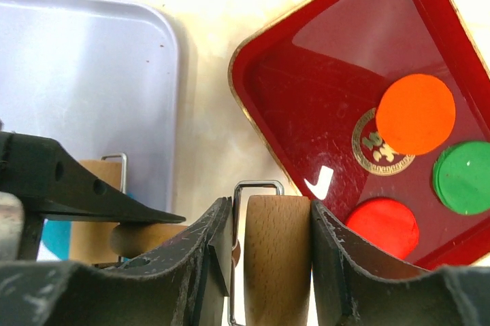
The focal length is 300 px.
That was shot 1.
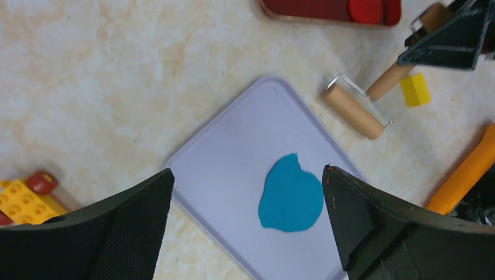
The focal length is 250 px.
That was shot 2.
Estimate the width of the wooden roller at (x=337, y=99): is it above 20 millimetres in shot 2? yes
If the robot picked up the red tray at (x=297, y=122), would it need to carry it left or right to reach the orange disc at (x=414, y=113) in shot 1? right
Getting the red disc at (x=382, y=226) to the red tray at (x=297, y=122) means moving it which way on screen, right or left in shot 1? left
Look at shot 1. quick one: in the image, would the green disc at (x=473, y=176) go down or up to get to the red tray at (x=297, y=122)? up
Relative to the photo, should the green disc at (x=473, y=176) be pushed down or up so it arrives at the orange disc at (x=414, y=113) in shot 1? up
